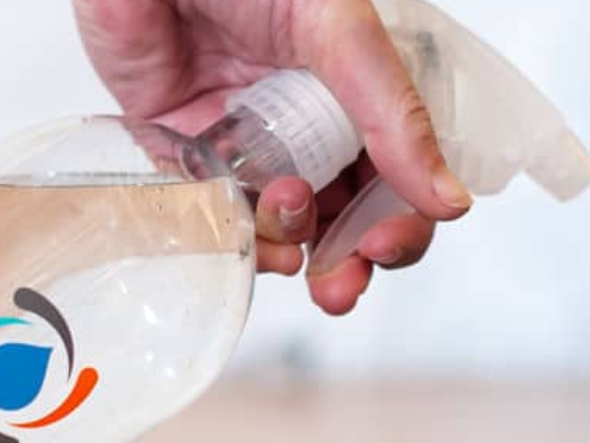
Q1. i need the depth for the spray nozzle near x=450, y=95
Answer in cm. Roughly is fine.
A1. 93 cm

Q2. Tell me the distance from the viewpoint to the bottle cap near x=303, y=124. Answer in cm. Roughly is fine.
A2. 88 cm

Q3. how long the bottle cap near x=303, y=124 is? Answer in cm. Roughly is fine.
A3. 3 cm

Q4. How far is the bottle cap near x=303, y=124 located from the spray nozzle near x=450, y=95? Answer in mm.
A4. 64 mm

